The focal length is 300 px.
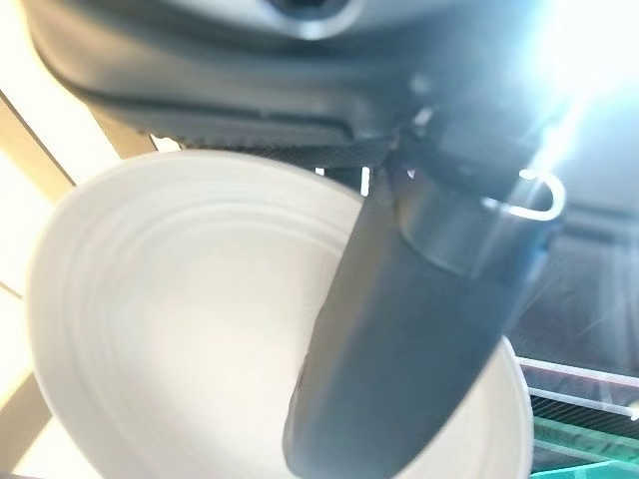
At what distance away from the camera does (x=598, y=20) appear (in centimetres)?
13.8

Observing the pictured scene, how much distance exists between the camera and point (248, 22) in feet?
0.186

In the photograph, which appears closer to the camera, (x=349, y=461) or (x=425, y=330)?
(x=425, y=330)

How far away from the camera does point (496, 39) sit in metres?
0.054

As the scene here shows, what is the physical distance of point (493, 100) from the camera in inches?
2.36

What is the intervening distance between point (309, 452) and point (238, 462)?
0.139 metres

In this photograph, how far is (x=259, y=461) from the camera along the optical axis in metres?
0.171

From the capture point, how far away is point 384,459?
74 mm

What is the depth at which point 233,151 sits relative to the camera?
6.2 centimetres

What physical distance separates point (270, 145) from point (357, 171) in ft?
0.063

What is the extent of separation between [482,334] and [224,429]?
151 millimetres

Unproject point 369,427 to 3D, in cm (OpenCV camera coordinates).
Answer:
(0.8, 3.7, 6.5)

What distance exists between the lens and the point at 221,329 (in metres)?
0.143

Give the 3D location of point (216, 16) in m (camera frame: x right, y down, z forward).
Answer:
(-0.025, -0.052, 0.066)

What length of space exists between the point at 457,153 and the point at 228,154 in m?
0.046

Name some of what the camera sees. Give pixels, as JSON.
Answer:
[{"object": "round white ridged plate", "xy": [189, 339]}]

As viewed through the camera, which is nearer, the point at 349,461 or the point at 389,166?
the point at 389,166

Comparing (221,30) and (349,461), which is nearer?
(221,30)
